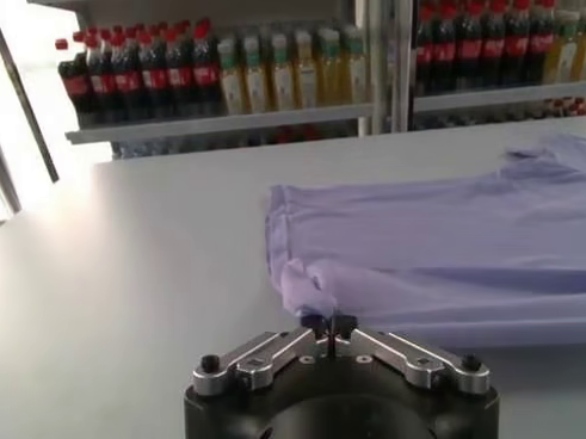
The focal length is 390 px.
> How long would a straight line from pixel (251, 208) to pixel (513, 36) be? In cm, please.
106.3 centimeters
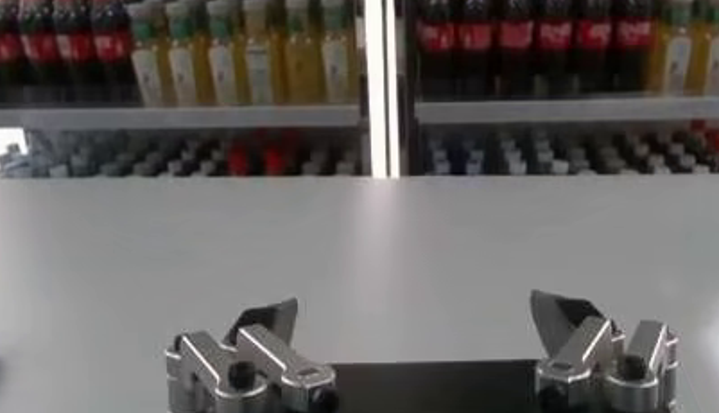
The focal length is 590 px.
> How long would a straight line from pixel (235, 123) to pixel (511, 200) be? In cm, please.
74.0 centimeters
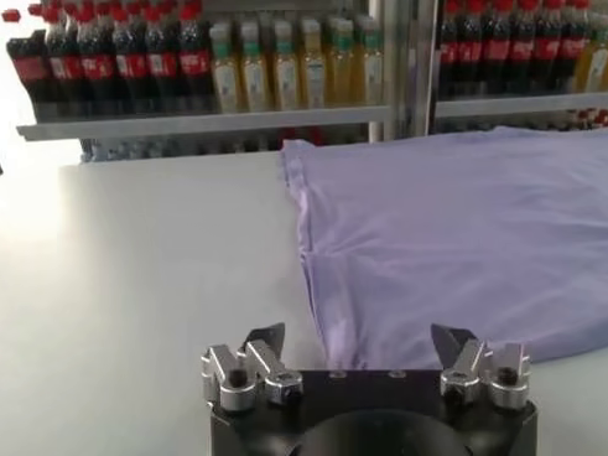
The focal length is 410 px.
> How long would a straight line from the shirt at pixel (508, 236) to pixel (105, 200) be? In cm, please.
39.7 centimeters
